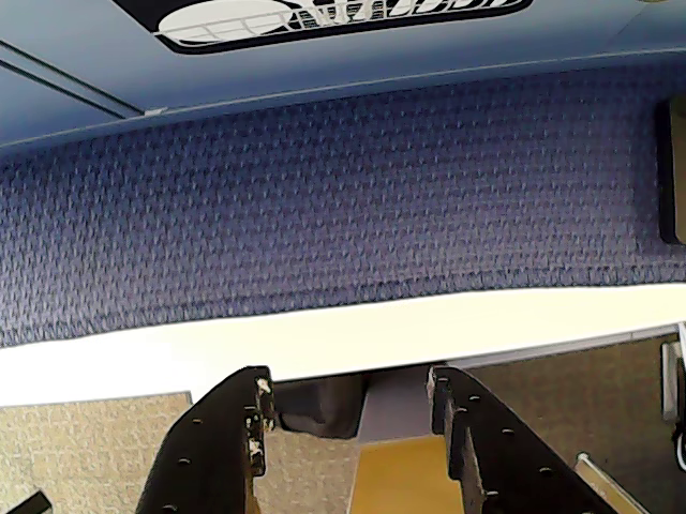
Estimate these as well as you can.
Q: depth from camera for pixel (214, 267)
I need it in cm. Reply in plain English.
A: Around 38.3 cm.
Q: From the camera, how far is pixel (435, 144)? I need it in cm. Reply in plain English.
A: About 37.6 cm from the camera.
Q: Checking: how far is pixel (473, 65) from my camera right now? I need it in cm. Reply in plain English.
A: 35.9 cm.
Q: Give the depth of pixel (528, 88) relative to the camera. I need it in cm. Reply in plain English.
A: Its depth is about 37.4 cm.
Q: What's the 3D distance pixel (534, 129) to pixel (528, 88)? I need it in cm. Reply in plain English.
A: About 2.2 cm, straight-line.
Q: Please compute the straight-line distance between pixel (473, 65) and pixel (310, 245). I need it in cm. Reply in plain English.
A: approx 12.8 cm
